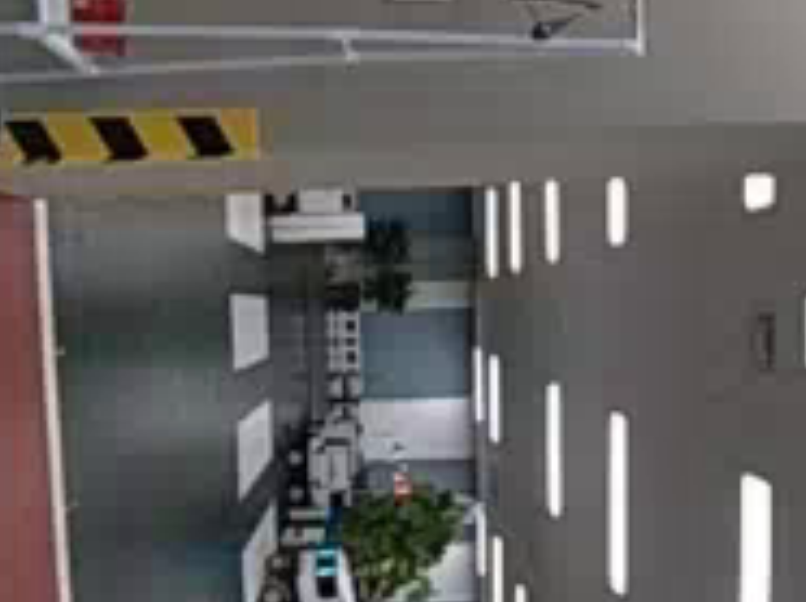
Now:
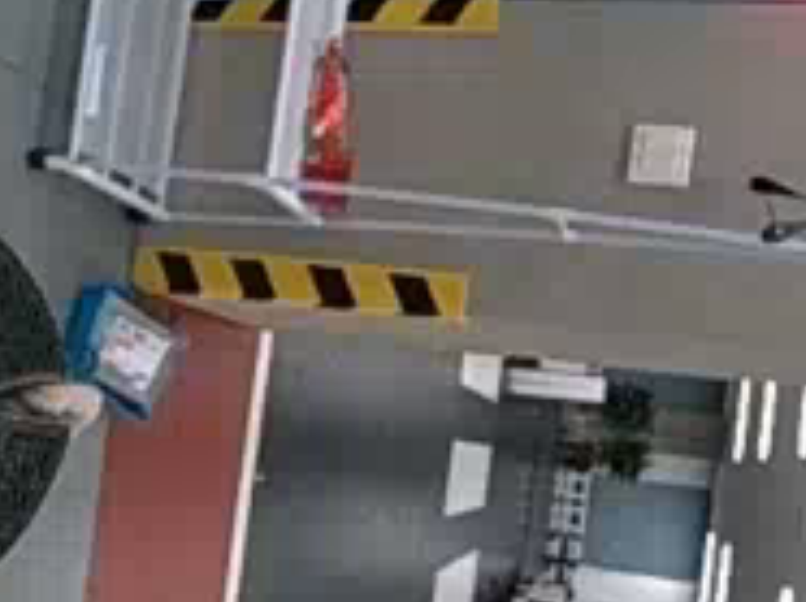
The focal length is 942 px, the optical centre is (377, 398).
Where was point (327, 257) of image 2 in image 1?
[107, 108]
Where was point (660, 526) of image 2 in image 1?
[431, 350]
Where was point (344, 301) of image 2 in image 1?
[134, 151]
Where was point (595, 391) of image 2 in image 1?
[355, 228]
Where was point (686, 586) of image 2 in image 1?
[462, 402]
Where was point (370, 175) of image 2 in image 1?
[142, 15]
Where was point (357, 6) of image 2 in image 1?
out of view
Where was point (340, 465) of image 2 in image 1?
[132, 332]
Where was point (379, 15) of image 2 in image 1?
out of view
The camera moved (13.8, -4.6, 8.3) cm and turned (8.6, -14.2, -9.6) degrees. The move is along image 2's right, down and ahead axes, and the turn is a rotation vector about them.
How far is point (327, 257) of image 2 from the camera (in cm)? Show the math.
Match in image 1: (107, 108)
Lens distortion: small
Corrected for the turn = (107, 108) rotated by (-8.6, 14.2, 9.6) degrees = (389, 245)
Parallax in x = 389 - 327 = 62 px
Pixels from centre = 389 - 377 = 12 px
Depth = (focal length × move right - pixels from centre × move ahead) / parallax = (942 × 13.8 - 12 × 8.3) / 62 = (12999.6 - 99.6) / 62 = 12900 / 62 = 208.1 cm
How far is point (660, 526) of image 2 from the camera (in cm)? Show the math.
Match in image 1: (431, 350)
Lens distortion: small
Corrected for the turn = (431, 350) rotated by (-8.6, 14.2, 9.6) degrees = (669, 523)
Parallax in x = 669 - 660 = 9 px, too small to triangulate
Estimated depth ≈ 1407.1 cm
